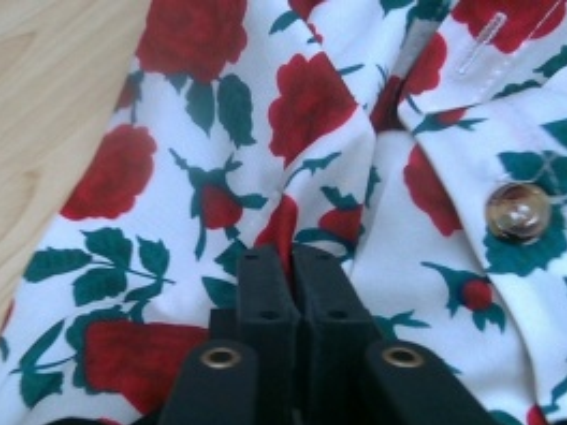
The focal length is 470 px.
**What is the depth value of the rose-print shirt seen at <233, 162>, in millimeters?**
133 mm, roughly.

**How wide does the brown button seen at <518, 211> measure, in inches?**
Around 0.5 in, I'd say.

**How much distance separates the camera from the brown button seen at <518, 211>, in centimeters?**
It's about 10.2 cm away.

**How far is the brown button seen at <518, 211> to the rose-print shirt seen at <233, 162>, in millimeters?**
The distance is about 73 mm.

